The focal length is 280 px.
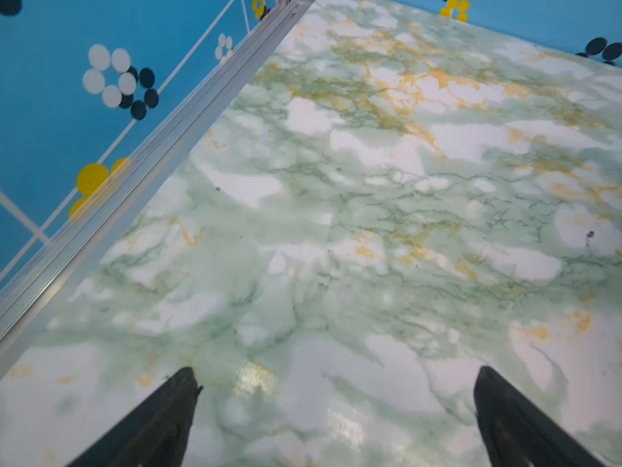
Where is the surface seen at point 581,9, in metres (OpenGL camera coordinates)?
(0.333, 0.258, -0.309)

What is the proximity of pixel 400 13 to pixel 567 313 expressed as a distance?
1.165 ft

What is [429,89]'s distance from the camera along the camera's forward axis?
276 mm

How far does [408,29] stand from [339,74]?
123mm

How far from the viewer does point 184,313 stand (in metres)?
0.182

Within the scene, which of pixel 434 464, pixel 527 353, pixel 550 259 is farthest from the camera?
pixel 550 259

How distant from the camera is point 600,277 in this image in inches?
7.47

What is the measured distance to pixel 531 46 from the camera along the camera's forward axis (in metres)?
0.317

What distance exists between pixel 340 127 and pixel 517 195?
15.8 cm

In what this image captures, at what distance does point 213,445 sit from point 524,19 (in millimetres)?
524

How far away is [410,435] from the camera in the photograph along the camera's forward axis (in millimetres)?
154

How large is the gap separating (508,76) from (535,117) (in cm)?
6.1

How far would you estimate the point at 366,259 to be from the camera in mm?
197

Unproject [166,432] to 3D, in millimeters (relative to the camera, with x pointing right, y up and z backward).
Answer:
(-40, -52, -87)

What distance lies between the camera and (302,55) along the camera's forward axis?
29.7cm

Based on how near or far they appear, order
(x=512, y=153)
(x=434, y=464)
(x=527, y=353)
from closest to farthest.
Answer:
(x=434, y=464), (x=527, y=353), (x=512, y=153)

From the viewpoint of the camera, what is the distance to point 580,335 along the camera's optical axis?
0.174 m

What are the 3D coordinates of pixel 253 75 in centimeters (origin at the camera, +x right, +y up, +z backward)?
(-5.8, 15.3, -29.1)

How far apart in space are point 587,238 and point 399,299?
15.9cm

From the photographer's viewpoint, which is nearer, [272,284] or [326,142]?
[272,284]

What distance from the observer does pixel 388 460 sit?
14.9 cm

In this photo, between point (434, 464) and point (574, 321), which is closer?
point (434, 464)

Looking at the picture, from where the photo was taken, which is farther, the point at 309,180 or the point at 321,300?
the point at 309,180
